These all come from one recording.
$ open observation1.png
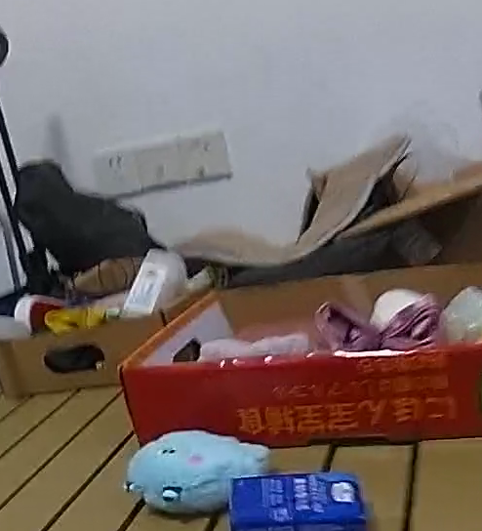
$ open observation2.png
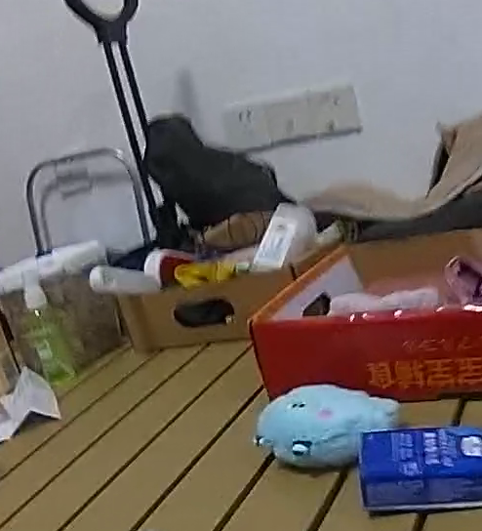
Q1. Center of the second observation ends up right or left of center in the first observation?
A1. left

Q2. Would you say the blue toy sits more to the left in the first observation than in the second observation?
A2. yes

